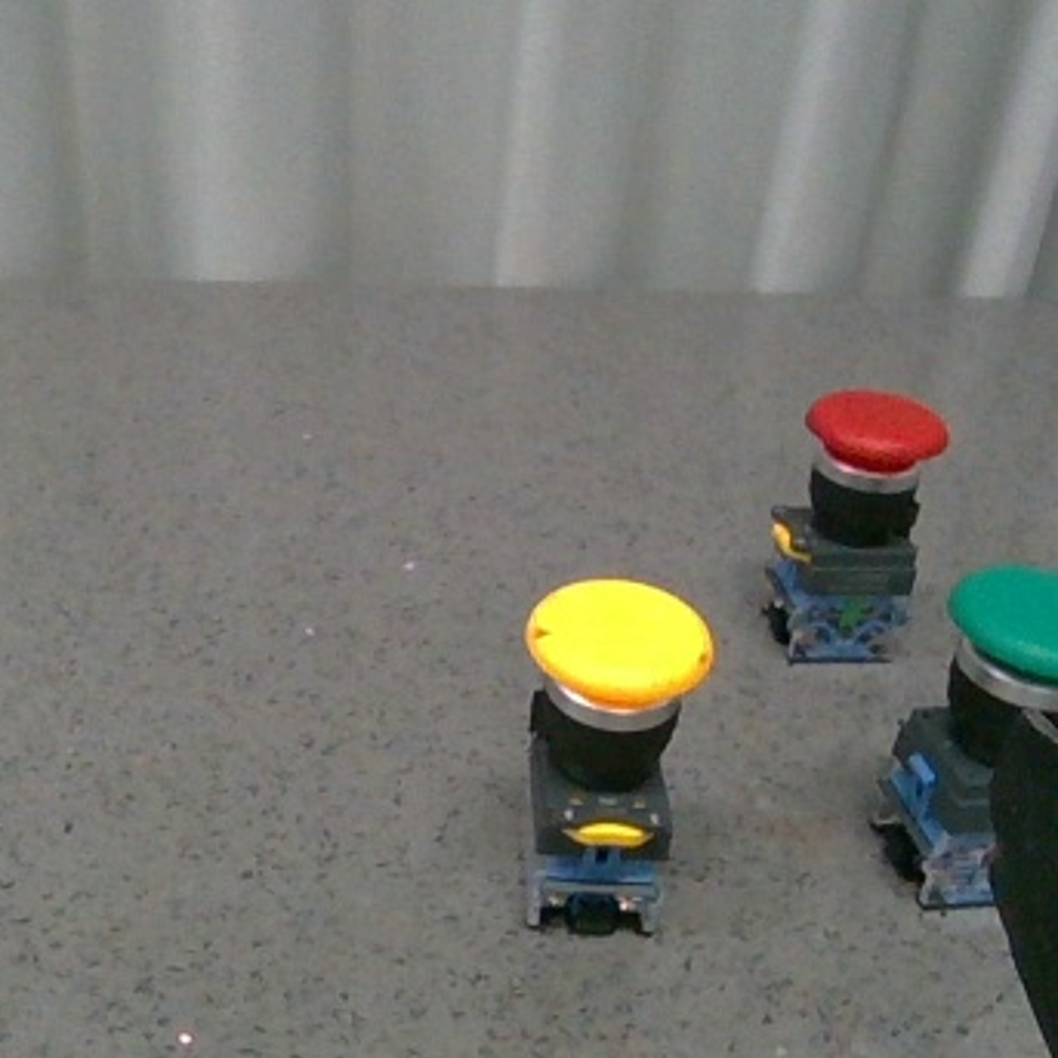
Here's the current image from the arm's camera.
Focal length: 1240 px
[request] Coming at the yellow button at (618, 643) from the same side as the red button at (880, 433): is that the left or right in the camera image?
[reply] right
[request] To make the yellow button at (618, 643)'s bounding box enclose the red button at (880, 433) as well, do you extend it on the right or left side?
[reply] right
